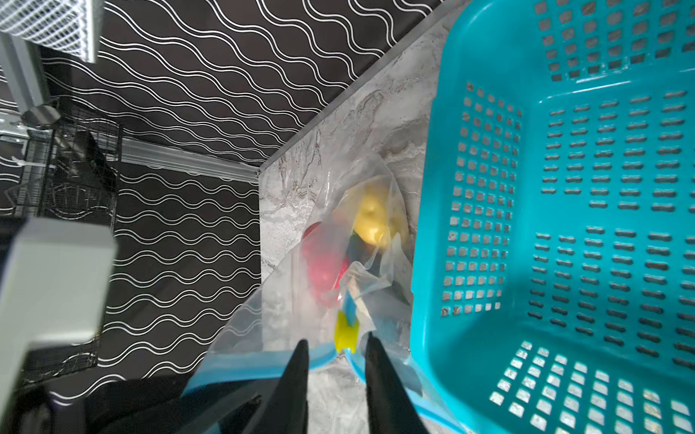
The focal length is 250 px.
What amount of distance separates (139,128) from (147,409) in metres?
0.572

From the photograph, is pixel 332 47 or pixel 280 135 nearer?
pixel 332 47

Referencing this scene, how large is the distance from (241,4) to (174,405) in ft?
1.281

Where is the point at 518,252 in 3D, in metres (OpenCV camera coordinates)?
(0.151, 0.029, 0.232)

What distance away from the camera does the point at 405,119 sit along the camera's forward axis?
334 millimetres

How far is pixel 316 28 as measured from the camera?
34.9 centimetres

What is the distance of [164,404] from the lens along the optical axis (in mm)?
106

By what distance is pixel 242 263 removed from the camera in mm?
644

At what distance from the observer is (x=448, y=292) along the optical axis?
194 millimetres

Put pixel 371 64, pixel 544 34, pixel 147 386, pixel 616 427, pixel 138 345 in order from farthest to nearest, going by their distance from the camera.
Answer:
pixel 138 345 → pixel 371 64 → pixel 544 34 → pixel 616 427 → pixel 147 386

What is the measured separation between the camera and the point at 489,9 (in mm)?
166

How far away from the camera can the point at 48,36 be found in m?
0.178

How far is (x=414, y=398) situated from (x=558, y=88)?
27.6 centimetres

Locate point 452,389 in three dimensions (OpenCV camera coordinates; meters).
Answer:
(0.068, 0.105, 0.173)

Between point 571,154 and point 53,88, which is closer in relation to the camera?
point 571,154

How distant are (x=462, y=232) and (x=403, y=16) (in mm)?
309

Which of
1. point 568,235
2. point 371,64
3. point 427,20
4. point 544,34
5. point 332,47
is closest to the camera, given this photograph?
point 544,34

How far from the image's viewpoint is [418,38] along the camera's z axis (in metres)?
0.342

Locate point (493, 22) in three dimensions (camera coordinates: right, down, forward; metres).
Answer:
(0.100, -0.125, 0.173)

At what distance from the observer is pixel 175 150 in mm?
561

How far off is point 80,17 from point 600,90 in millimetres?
387

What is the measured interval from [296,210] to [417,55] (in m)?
0.324

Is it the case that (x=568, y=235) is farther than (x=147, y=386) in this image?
Yes
